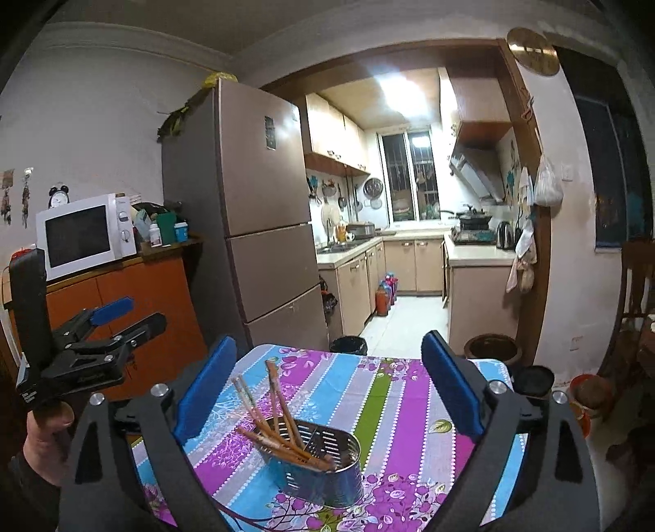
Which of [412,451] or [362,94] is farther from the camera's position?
[362,94]

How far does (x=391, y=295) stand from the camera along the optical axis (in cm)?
286.8

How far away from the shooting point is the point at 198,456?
0.349 m

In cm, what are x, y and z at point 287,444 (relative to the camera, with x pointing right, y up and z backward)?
(-4.9, -21.0, -24.8)

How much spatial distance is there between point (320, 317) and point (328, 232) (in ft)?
5.402

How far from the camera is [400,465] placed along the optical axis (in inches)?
12.57

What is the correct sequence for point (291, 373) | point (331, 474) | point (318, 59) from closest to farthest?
point (331, 474) < point (291, 373) < point (318, 59)

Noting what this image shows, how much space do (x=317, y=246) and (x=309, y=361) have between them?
6.765ft

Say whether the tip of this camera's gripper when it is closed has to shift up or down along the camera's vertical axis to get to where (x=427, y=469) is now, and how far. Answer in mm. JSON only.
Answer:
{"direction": "down", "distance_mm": 296}

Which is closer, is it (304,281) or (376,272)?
(304,281)

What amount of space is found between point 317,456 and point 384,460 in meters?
0.121

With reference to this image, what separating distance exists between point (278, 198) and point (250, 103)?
479 millimetres

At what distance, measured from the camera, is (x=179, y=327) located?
3.028 feet

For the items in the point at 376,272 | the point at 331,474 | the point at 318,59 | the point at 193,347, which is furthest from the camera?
the point at 376,272

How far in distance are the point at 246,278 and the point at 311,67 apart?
1.363m

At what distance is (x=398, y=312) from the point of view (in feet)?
8.929

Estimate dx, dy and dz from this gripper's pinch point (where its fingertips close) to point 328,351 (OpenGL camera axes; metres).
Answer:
(-0.006, -0.463, -1.379)

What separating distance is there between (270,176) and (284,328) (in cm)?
70.4

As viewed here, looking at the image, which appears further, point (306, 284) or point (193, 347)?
point (306, 284)

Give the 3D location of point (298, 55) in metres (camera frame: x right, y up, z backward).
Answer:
(-0.205, 1.440, -1.212)

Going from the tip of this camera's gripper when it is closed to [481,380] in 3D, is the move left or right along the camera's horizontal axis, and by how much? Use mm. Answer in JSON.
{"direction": "right", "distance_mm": 57}

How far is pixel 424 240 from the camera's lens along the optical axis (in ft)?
9.453

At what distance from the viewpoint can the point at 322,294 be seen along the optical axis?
1.872 meters

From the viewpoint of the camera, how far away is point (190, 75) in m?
1.123

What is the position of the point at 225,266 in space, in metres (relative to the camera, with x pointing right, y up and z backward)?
(-0.411, 0.019, -0.945)

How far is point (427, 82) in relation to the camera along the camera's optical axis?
5.649 feet

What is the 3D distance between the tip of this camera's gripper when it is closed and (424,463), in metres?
0.381
